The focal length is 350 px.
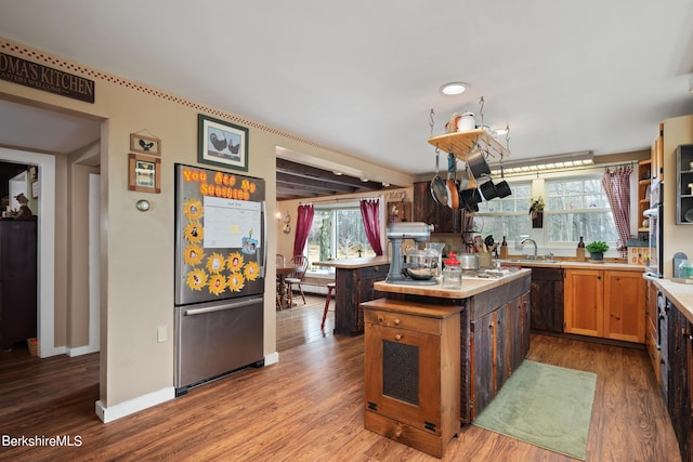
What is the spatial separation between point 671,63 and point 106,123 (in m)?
3.71

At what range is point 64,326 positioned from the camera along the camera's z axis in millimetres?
3967

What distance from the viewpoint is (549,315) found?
14.6ft

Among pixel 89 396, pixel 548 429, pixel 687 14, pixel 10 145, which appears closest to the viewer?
pixel 687 14

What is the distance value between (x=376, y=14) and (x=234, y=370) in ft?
9.80

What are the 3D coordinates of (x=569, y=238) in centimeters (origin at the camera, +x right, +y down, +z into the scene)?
(314, 11, 500)

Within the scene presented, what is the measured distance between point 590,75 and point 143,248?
336 cm

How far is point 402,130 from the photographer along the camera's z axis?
3.64 metres

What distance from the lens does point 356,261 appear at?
16.4 ft

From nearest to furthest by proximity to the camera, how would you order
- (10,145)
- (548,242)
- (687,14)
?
(687,14) → (10,145) → (548,242)

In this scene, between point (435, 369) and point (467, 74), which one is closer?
point (435, 369)

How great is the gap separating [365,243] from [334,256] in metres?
0.89

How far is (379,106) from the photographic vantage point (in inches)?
117

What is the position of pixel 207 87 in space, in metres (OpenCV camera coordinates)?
(-1.03, -1.06, 2.62)

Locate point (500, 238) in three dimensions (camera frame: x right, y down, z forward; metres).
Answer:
(2.43, 0.12, 5.57)

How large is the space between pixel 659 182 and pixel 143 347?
4336 millimetres

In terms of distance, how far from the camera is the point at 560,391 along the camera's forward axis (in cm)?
288

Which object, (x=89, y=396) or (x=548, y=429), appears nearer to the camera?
(x=548, y=429)

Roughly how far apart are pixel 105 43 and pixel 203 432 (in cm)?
242

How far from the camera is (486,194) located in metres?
3.46

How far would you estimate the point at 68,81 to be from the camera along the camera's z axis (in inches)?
87.1

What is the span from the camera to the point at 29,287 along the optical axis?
4176mm
